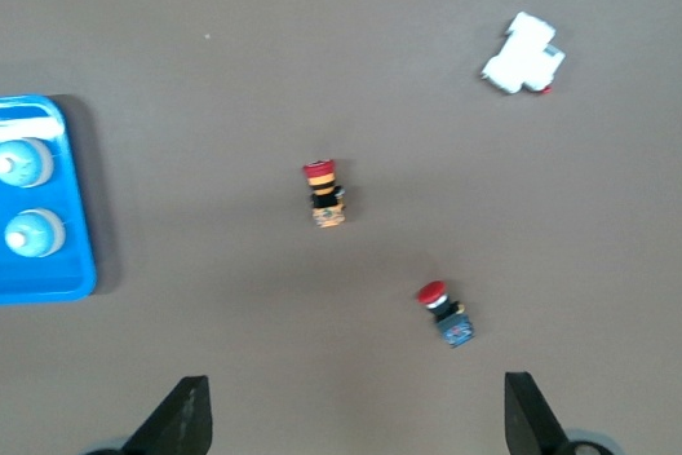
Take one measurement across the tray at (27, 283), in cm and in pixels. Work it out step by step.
True size: about 27.2 cm
Edge pixels: (36, 95), (36, 303)
Size in pixels = 303 - 95 = 208 px
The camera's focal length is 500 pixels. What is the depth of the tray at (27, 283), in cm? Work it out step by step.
Depth = focal length * true size / size in pixels = 500 * 27.2 / 208 = 65.4 cm
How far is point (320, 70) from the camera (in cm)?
59.5
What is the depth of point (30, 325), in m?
0.694
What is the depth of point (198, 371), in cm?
68.4
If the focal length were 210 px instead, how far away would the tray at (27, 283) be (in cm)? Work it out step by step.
Depth = focal length * true size / size in pixels = 210 * 27.2 / 208 = 27.5 cm
